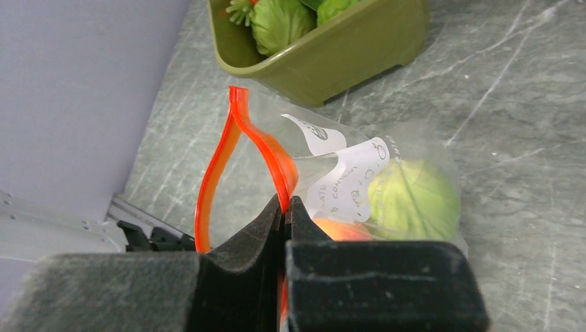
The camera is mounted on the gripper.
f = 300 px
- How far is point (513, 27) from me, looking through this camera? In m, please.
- 0.373 m.
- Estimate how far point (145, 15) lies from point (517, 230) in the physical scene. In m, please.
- 0.822 m.
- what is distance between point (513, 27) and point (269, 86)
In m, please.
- 0.320 m.
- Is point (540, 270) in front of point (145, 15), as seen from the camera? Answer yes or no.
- Yes.
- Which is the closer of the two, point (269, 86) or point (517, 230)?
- Point (517, 230).
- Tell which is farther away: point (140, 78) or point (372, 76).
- Point (140, 78).
